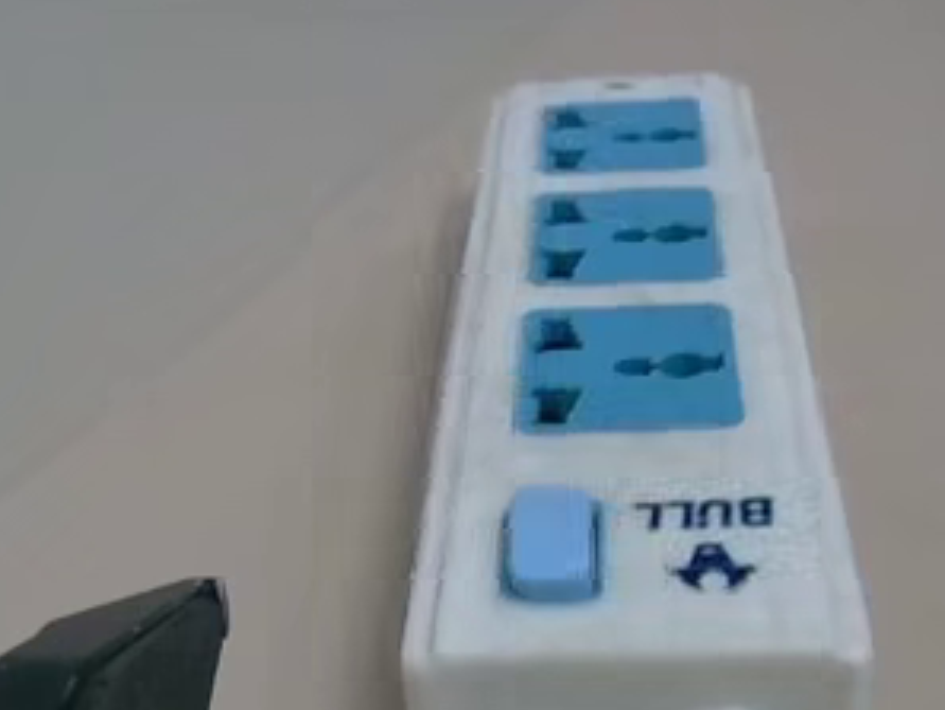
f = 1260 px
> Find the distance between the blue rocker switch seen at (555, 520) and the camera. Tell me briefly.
The blue rocker switch seen at (555, 520) is at a depth of 16 centimeters.
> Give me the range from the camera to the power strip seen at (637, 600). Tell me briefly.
In this image, the depth of the power strip seen at (637, 600) is roughly 16 centimeters.
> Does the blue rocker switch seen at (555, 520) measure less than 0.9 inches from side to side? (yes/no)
yes
